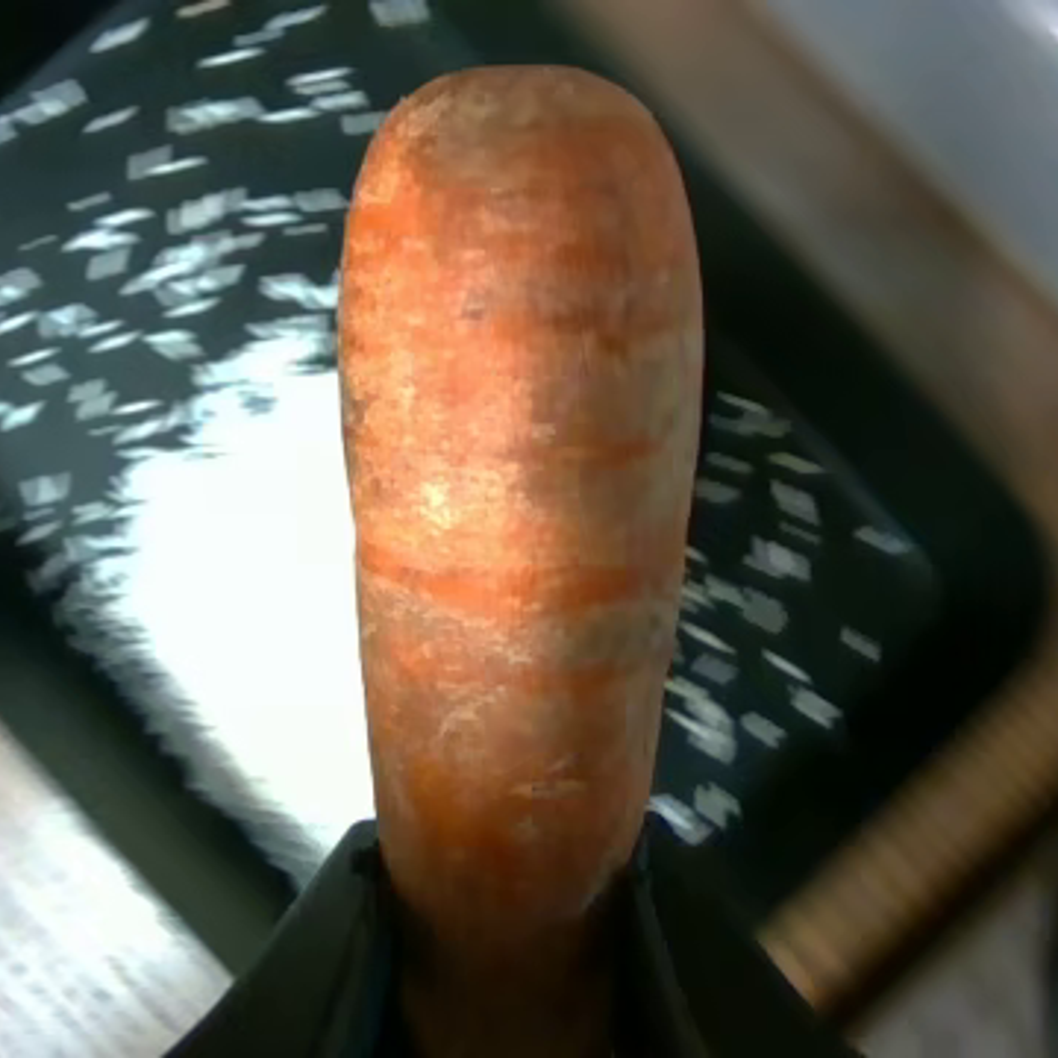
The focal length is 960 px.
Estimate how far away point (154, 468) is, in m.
0.230
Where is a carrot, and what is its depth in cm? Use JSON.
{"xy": [521, 274], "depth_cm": 6.6}
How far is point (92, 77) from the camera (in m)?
0.234
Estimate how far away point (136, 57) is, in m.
0.235
